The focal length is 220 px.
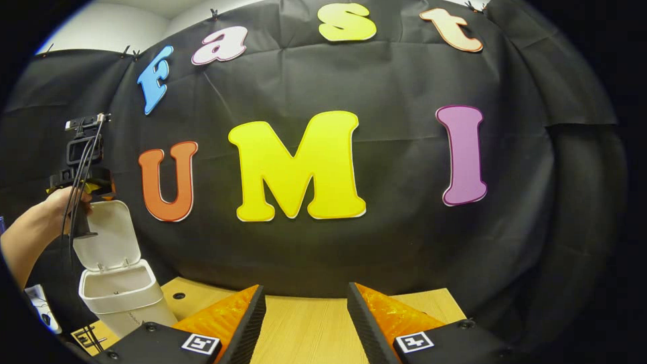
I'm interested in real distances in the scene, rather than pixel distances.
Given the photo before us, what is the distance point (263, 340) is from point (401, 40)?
1136mm

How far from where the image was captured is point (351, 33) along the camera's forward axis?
55.1 cm

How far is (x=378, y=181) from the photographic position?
54.7 centimetres

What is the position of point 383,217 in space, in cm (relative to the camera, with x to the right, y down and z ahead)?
(16.3, 10.5, 55.3)

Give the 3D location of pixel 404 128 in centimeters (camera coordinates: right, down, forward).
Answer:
(21.6, -16.2, 52.9)

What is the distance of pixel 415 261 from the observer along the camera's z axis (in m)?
0.585

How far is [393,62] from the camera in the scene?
535mm

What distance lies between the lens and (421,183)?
20.89 inches

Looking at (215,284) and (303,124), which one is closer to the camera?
(303,124)

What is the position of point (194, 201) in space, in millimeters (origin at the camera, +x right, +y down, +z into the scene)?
(-417, 66, 603)

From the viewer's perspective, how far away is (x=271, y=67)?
577 millimetres

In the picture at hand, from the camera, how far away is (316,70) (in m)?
0.561

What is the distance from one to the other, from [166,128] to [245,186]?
0.414m

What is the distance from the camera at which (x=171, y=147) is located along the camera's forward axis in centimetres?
60.2

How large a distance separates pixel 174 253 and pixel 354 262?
670mm

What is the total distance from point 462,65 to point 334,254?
31.77 inches

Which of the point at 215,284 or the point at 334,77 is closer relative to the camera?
the point at 334,77

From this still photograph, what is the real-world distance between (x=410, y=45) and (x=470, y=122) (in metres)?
0.340

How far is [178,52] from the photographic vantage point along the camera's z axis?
58.3 cm

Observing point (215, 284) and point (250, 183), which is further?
point (215, 284)

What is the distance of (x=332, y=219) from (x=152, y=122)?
78.9cm
